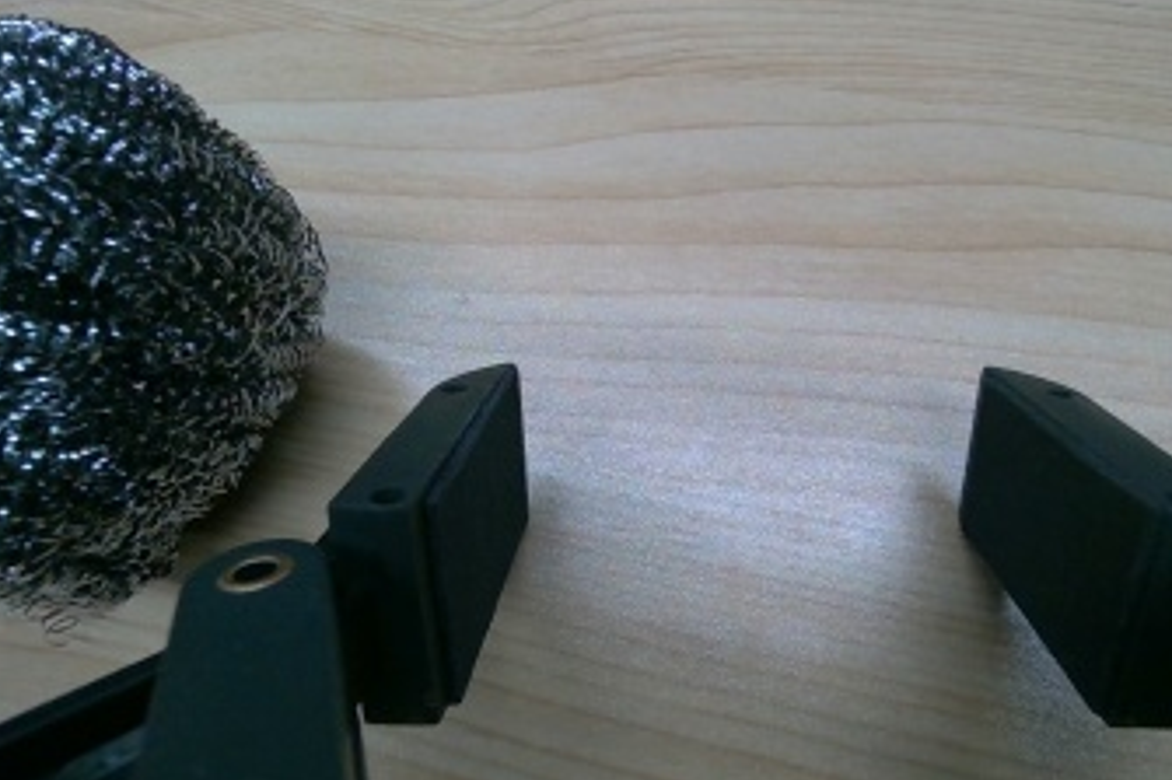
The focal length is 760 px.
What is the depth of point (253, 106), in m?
0.146
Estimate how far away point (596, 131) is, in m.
0.144
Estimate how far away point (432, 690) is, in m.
0.067
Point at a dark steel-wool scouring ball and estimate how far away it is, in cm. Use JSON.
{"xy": [138, 264], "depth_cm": 7.5}
